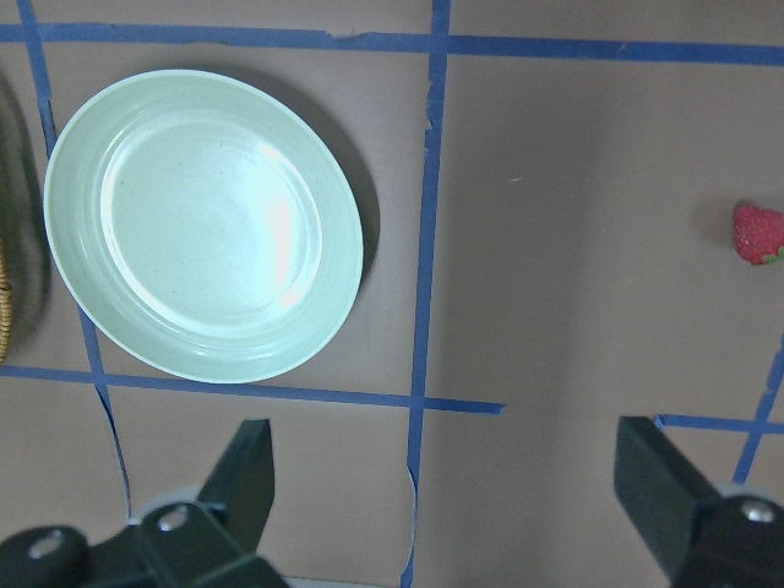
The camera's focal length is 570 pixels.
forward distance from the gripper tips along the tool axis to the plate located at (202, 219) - 216 millimetres
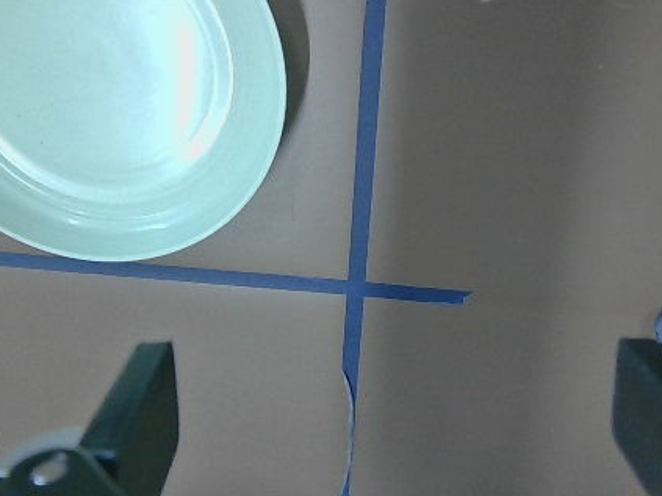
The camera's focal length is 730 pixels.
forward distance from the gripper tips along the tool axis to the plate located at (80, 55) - 212 millimetres
